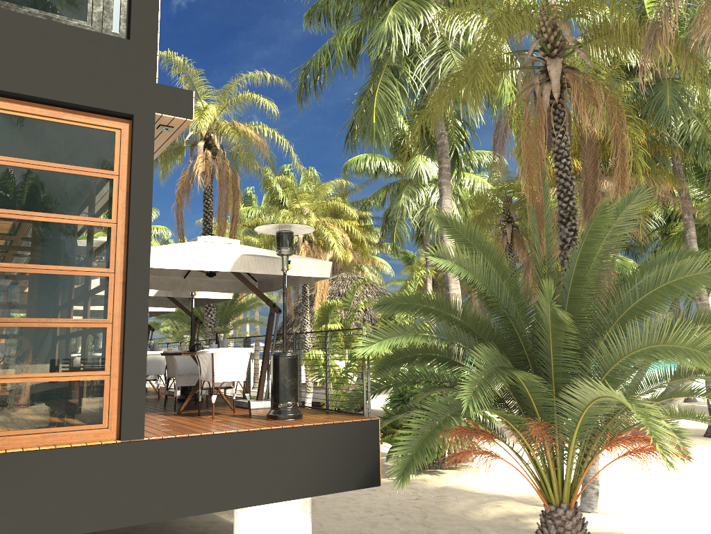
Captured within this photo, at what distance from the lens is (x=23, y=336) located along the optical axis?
5077 millimetres

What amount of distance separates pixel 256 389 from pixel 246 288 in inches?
1550

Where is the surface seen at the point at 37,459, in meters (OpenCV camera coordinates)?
(-2.55, 1.63, 4.94)

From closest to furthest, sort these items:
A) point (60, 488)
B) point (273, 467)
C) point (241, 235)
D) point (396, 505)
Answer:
point (60, 488) → point (273, 467) → point (396, 505) → point (241, 235)

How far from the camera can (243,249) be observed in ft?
25.8

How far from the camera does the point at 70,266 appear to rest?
5.33m

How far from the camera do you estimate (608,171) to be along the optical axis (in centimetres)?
2098

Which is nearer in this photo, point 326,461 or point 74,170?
point 74,170

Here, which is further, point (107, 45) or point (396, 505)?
point (396, 505)

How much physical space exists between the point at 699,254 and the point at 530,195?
8.51ft

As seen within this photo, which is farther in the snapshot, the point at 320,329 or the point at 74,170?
the point at 320,329

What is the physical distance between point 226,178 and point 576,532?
16.9 metres

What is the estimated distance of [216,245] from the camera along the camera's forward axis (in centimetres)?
780

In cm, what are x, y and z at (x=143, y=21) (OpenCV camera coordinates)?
(-204, -224, 591)

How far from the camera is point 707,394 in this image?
7.54 meters

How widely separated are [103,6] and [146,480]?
436 cm

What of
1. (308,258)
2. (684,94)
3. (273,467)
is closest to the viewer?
(273,467)

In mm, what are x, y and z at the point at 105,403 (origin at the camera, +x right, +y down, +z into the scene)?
(-2167, 1283, 5330)

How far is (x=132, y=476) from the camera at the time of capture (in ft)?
17.4

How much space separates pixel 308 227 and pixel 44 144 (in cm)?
286

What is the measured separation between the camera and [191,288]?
30.6ft

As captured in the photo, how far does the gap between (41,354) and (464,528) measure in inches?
245

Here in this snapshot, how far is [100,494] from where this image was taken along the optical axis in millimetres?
5140
